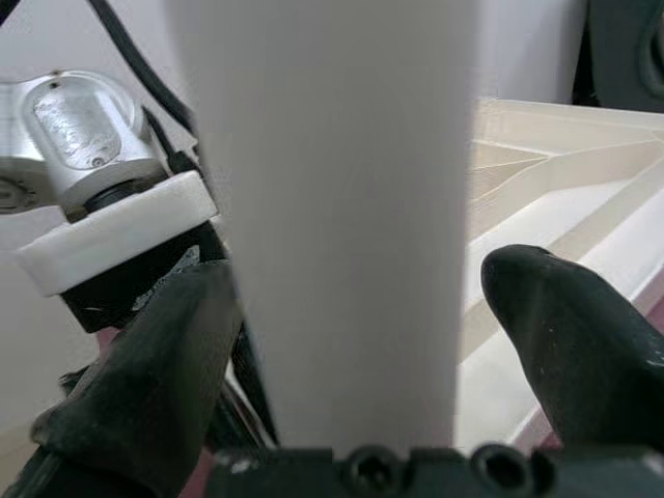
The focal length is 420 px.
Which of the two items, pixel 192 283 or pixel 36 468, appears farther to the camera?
pixel 192 283

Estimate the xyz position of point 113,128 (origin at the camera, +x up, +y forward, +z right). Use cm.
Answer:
(4.8, 17.4, -9.1)

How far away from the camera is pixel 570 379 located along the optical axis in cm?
7.3

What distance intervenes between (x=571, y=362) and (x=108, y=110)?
0.622 ft

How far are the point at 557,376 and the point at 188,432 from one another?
6.6 cm

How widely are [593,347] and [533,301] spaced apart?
0.019 metres

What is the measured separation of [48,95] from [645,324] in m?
0.213

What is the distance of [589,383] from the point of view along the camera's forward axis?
0.223 feet

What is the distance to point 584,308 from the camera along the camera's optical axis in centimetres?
7.1

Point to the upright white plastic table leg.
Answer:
(332, 229)

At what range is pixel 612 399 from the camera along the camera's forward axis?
63 mm

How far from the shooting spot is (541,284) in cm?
8.3

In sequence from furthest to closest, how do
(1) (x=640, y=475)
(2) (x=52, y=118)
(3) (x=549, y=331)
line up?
(2) (x=52, y=118)
(3) (x=549, y=331)
(1) (x=640, y=475)

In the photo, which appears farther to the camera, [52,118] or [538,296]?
[52,118]

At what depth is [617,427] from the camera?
0.208 feet

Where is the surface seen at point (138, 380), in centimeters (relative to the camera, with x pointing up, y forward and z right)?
(-2.0, 6.1, -2.9)

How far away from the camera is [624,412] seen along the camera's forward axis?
0.203 feet

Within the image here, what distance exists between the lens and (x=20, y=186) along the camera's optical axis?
18.4cm
